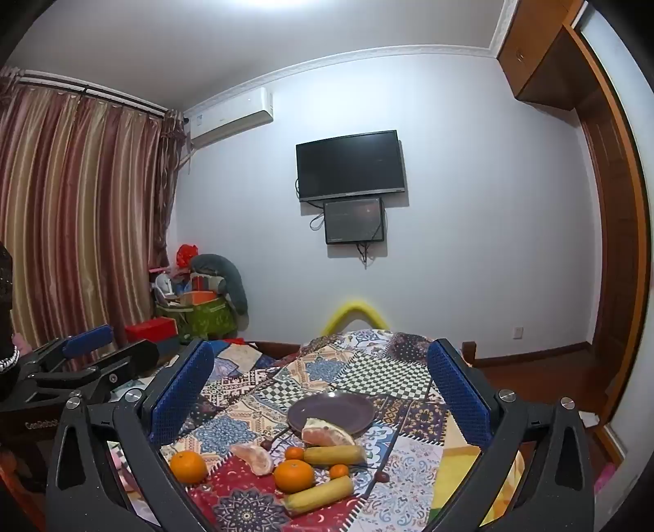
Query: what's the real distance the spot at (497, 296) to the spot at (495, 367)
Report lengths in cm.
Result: 54.5 cm
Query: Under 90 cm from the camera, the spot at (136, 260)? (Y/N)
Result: N
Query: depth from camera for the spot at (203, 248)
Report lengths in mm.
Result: 2071 mm
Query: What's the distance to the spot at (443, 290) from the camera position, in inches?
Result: 60.5 in
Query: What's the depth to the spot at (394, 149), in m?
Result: 1.460 m
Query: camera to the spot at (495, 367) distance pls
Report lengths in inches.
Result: 56.7 in
